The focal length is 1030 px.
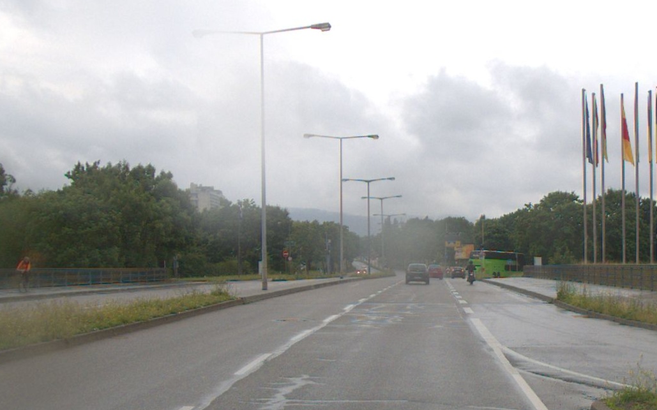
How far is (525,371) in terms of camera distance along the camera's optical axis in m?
13.9

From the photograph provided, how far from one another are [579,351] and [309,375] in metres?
5.96

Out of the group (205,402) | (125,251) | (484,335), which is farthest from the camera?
(125,251)

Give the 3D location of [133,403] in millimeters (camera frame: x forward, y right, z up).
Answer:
(10538, -1966, -1921)

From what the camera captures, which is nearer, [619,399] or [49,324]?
[619,399]

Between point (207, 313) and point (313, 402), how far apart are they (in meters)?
16.2

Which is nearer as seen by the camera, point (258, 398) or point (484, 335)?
point (258, 398)

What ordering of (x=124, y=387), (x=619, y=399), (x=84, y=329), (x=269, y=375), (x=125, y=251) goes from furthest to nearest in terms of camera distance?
1. (x=125, y=251)
2. (x=84, y=329)
3. (x=269, y=375)
4. (x=124, y=387)
5. (x=619, y=399)

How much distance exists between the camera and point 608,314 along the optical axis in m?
27.9

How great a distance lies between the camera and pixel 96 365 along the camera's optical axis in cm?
1426

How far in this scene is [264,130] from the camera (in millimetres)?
42835

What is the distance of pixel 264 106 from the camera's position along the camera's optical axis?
141 feet

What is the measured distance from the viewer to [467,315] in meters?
27.5

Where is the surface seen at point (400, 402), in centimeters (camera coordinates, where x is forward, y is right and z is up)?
(1074, 76, -198)

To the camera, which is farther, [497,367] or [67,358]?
[67,358]

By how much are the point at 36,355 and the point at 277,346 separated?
3883 millimetres

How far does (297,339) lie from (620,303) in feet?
41.6

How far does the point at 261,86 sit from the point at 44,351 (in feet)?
90.0

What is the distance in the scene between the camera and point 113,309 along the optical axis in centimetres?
2121

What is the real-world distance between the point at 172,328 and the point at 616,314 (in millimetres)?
12306

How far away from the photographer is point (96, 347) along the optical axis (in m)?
17.2

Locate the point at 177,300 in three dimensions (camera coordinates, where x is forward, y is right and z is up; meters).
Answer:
(27.97, -4.01, -2.44)

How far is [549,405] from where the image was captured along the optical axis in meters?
10.5
